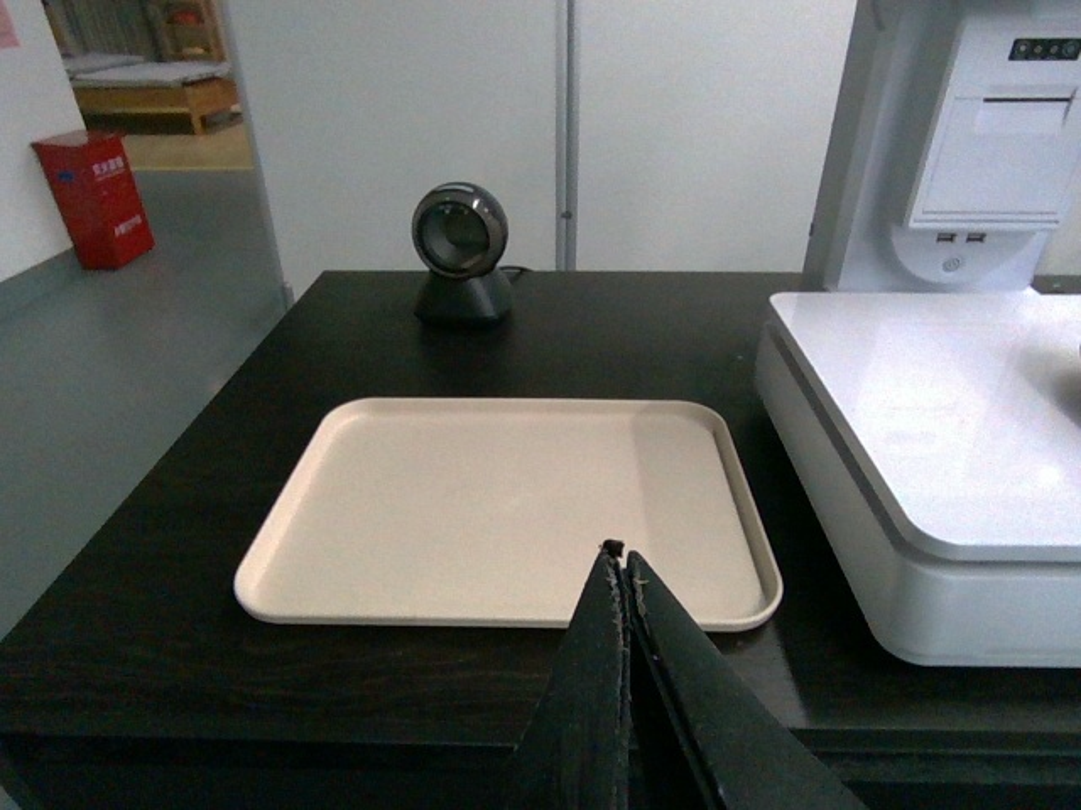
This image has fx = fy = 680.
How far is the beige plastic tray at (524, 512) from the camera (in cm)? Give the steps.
True size ≈ 30.3 cm
Edge pixels: (272, 508), (757, 517)
Apparent size = √((757 - 272)² + (517 - 508)²) = 485 px
Distance from the camera = focal length · true size / apparent size = 680 · 30.3 / 485 = 42.5 cm
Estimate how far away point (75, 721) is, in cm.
32.0
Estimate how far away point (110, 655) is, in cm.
34.8
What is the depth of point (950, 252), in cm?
56.7
